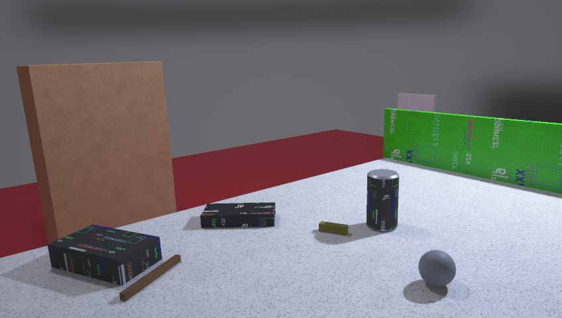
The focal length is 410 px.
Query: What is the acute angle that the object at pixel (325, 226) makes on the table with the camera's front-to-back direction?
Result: 64 deg.
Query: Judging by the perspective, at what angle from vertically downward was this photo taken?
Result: 76 deg.
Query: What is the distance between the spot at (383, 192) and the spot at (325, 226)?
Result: 14.1 cm.
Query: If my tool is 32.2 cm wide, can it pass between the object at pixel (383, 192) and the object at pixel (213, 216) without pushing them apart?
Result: Nope.
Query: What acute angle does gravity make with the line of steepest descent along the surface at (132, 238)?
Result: 90 deg.
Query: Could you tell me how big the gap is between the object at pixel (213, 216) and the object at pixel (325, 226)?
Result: 10.2 cm.
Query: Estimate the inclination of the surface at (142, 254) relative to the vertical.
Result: 0 deg.
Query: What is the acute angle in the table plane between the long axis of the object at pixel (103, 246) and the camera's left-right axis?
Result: 24 deg.
